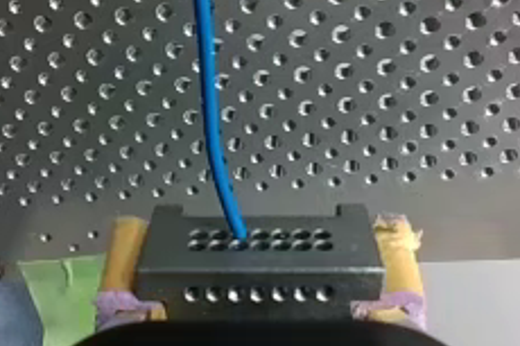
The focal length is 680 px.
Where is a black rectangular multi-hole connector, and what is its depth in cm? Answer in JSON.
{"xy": [292, 274], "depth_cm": 10.8}
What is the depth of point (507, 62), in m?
0.321
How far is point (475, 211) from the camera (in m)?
0.377
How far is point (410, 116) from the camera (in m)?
0.346
